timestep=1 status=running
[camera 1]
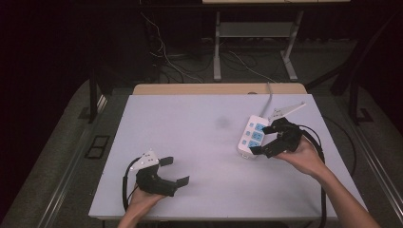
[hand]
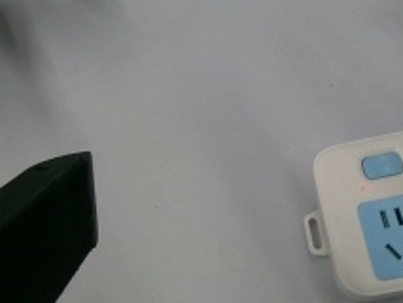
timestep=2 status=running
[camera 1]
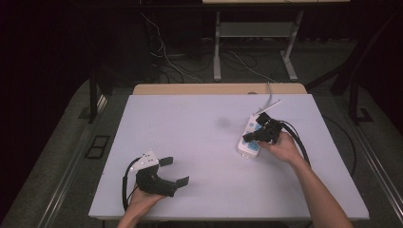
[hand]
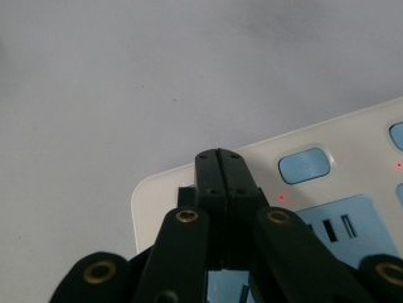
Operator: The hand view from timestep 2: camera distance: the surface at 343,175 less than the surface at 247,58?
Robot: yes
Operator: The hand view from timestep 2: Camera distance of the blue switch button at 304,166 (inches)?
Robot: approximately 4.2in
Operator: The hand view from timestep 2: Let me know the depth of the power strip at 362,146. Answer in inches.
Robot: approximately 4.1in
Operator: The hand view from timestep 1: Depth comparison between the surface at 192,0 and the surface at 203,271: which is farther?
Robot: the surface at 192,0
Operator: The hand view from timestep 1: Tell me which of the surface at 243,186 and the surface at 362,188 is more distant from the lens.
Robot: the surface at 243,186
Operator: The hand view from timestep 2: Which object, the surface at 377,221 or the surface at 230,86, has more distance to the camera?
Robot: the surface at 230,86
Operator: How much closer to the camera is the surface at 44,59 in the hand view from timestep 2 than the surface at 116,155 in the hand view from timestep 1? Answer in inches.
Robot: 2.2in
